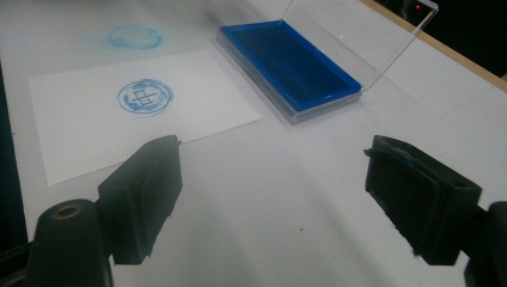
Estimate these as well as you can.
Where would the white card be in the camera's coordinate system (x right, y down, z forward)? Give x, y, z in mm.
[-107, -26, 192]
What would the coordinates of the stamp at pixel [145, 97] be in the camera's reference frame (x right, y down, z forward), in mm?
[-85, -36, 206]
